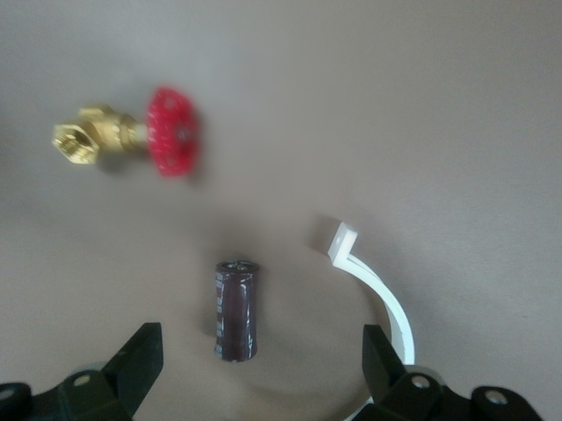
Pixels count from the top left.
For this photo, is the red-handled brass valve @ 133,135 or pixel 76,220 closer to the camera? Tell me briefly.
Closer: the red-handled brass valve @ 133,135
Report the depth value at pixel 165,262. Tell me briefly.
It's about 238 mm away.
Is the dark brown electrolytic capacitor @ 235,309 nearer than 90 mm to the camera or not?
No
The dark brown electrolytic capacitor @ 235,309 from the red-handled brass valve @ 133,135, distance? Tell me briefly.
Best guess: 123 mm.
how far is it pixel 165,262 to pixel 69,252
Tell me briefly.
Estimated: 67 mm.
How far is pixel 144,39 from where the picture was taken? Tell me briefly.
Approximately 214 mm.
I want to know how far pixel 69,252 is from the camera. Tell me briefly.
That's 234 mm.
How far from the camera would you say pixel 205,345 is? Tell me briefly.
The depth is 250 mm.
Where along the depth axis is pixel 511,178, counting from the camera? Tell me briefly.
Somewhere near 239 mm.
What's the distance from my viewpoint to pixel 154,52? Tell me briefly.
It's about 216 mm away.
